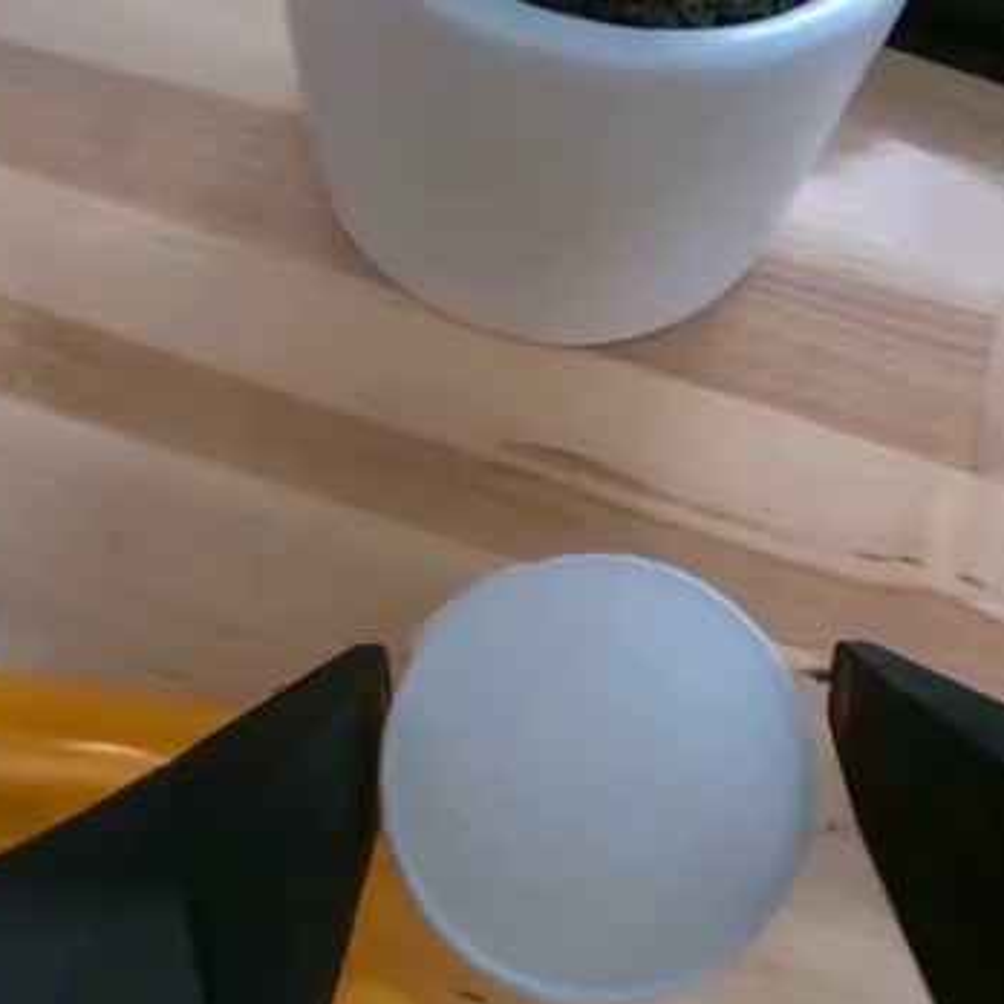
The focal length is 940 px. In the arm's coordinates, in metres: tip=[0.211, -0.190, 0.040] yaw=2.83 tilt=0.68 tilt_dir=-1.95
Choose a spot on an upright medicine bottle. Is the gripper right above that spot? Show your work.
Upright medicine bottle: pixel (598, 780)
Spot straight below the gripper: (626, 674)
Error right in the image ≈ -0.006 m
Error up in the image ≈ -0.012 m
Image right, in the arm's axes = (cos(yaw), sin(yaw)) = (cos(2.83), sin(2.83)) = (-0.952, 0.307)
Image up, in the arm's axes = (-sin(yaw), cos(yaw)) = (-0.307, -0.952)
Move = error right · image right + error up · image up = -0.006 · (-0.952, 0.307) + (-0.012) · (-0.307, -0.952) = (0.009, 0.010) m
New position = tip + move = (0.211, -0.190) + (0.009, 0.010) = (0.220, -0.180) m
Distance to move = √(0.009² + 0.010²) = 0.013 m
Lined up (within 0.02 m)? 0.013 < 0.02, so yes
